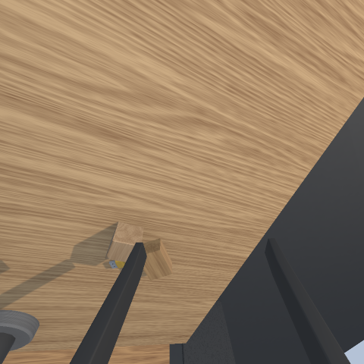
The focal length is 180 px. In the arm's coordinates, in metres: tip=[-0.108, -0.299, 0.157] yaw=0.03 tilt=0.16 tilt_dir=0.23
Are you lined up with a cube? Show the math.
Cube: at (124, 241)
Spot straight below the gripper: (191, 181)
Error right in the image ≈ -0.088 m
Error up in the image ≈ -0.056 m
Image right, in the arm's axes = (cos(yaw), sin(yaw)) = (cos(0.03), sin(0.03)) = (1.000, 0.030)
Image up, in the arm's axes = (-sin(yaw), cos(yaw)) = (-0.030, 1.000)
Move = error right × image right + error up × image up = -0.088 × (1.000, 0.030) + (-0.056) × (-0.030, 1.000) = (-0.086, -0.059) m
Target = tip + move = (-0.108, -0.299) + (-0.086, -0.059) = (-0.194, -0.358) m
Distance to move = √((-0.086)² + (-0.059)²) = 0.104 m
Lined up (within 0.02 m)? 0.104 ≥ 0.02, so no
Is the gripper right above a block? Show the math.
Block: at (157, 260)
Spot straight below the gripper: (191, 181)
Error right in the image ≈ -0.057 m
Error up in the image ≈ -0.112 m
Image right, in the arm's axes = (cos(yaw), sin(yaw)) = (cos(0.03), sin(0.03)) = (1.000, 0.030)
Image up, in the arm's axes = (-sin(yaw), cos(yaw)) = (-0.030, 1.000)
Move = error right × image right + error up × image up = -0.057 × (1.000, 0.030) + (-0.112) × (-0.030, 1.000) = (-0.054, -0.114) m
Target = tip + move = (-0.108, -0.299) + (-0.054, -0.114) = (-0.162, -0.413) m
Distance to move = √((-0.054)² + (-0.114)²) = 0.126 m
Lined up (within 0.02 m)? 0.126 ≥ 0.02, so no
